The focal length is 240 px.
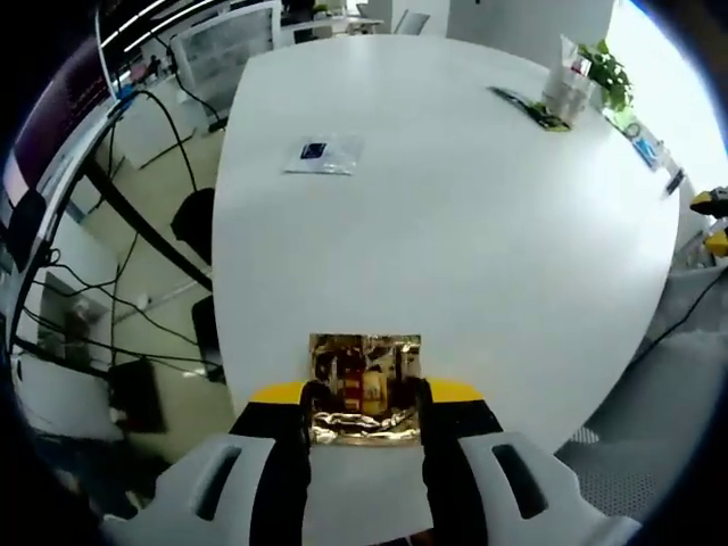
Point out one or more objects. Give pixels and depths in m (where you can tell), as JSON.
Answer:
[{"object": "white table", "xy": [478, 250], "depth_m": 0.156}, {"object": "green plant", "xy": [606, 71]}, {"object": "flat clear sachet", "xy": [323, 154]}, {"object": "dark green flat pack", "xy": [530, 107], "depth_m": 0.277}, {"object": "small gold packet", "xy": [365, 388], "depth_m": 0.113}]

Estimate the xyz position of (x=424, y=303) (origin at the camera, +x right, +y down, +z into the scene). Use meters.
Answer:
(0.034, 0.018, 0.141)

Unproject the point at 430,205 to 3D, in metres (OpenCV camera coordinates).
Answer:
(0.047, -0.051, 0.173)

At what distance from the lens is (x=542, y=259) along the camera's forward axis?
0.153 meters

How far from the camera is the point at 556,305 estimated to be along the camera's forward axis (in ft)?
0.448

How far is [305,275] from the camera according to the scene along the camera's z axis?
0.150 metres

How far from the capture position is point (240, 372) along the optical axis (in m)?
0.123

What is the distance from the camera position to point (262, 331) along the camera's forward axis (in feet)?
0.440

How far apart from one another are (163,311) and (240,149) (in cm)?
114.7

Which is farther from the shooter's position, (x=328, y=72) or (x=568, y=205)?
(x=328, y=72)

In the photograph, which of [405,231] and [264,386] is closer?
[264,386]

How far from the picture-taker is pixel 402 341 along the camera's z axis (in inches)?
4.90

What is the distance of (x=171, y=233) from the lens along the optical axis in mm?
1078

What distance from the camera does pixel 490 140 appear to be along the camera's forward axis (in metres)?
0.220

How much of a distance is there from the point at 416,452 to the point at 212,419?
1014 mm

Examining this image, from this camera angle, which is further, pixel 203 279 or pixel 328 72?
pixel 203 279

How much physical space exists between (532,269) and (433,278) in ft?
0.267

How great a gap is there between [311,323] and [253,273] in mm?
55
